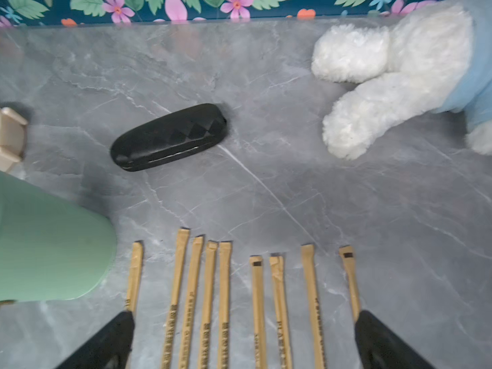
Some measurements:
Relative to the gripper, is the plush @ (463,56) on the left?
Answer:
nope
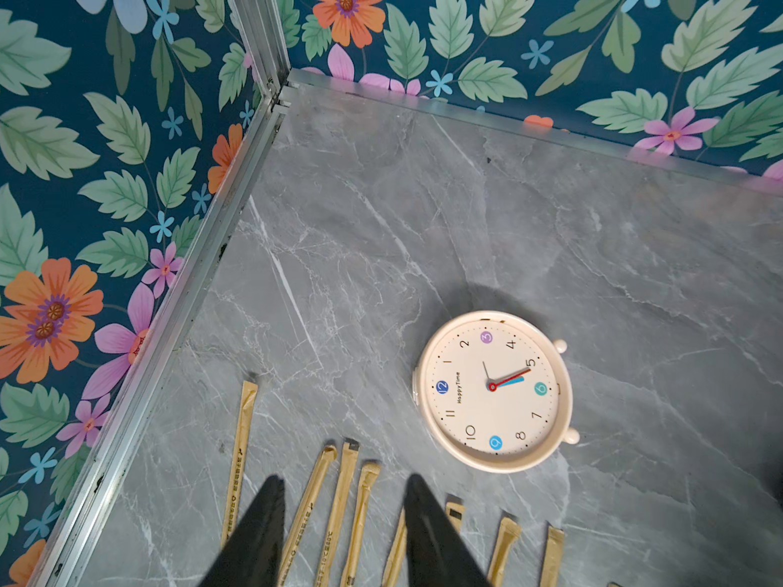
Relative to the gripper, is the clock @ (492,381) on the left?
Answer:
nope
